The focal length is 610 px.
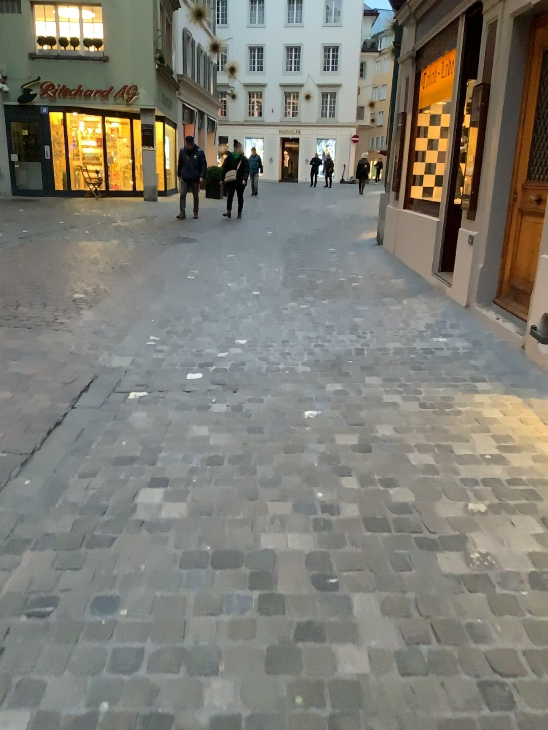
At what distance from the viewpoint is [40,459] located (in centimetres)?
269

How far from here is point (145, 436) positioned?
292cm

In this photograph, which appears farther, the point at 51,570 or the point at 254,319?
the point at 254,319

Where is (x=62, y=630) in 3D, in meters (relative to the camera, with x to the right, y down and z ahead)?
(-0.59, 0.77, 1.71)

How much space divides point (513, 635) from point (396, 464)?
0.99 meters

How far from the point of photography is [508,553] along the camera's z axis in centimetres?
203

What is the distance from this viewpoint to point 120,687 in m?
1.52

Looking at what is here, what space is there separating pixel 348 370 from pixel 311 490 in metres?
1.44

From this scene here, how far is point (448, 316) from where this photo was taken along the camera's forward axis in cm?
490

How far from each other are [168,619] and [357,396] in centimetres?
188

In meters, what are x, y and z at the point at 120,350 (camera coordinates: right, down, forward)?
(-1.04, -0.04, 4.14)

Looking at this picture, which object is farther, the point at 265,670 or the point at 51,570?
the point at 51,570

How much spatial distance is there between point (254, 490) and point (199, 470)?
11.5 inches

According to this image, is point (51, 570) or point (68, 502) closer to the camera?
point (51, 570)

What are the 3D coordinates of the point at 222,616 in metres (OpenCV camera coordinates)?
(-0.15, 0.75, 1.76)

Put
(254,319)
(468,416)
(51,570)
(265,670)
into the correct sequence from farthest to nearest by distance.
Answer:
(254,319) → (468,416) → (51,570) → (265,670)

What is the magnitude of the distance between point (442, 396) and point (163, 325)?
2304 mm

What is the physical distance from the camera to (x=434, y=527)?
217 cm

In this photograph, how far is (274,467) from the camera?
262 cm

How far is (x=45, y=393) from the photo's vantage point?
339 cm

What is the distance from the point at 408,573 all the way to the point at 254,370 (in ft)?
6.63

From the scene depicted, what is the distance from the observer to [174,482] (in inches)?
98.7

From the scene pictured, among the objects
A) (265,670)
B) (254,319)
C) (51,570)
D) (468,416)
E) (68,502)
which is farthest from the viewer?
(254,319)
